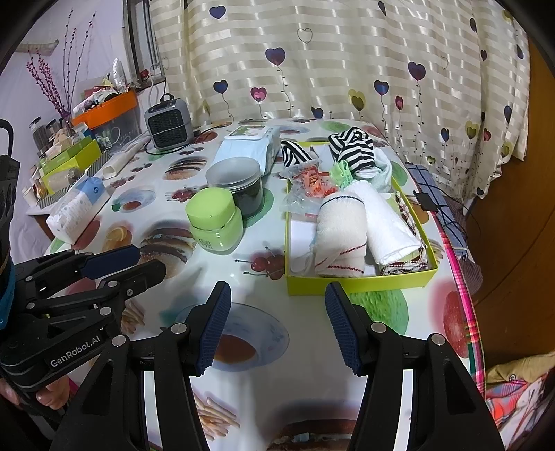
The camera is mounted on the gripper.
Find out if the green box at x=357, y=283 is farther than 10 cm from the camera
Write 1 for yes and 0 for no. 1
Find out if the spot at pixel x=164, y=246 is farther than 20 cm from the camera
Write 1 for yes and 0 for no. 1
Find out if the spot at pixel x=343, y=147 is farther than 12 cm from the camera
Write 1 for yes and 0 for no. 1
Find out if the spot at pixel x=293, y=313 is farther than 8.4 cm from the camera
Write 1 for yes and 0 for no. 1
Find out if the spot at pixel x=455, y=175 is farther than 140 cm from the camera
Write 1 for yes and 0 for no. 0
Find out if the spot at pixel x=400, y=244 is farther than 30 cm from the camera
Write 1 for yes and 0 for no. 0
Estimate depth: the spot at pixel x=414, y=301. approx. 17 cm
